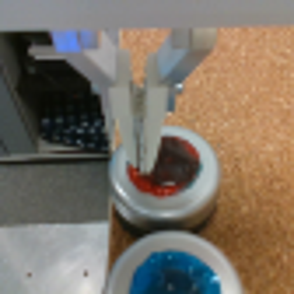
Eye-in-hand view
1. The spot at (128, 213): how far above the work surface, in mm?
24 millimetres.
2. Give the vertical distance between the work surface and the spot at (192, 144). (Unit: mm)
40 millimetres.
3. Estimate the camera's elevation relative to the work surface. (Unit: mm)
217 millimetres.
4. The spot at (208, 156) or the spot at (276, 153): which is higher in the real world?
The spot at (208, 156).
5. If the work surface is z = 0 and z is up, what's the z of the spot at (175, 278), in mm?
45 millimetres.
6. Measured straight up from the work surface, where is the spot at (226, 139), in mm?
0 millimetres.
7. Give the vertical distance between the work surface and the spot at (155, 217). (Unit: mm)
30 millimetres.
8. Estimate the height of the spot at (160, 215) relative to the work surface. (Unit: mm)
31 millimetres.
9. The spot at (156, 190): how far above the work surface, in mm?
37 millimetres.
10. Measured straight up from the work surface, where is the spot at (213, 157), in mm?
36 millimetres.
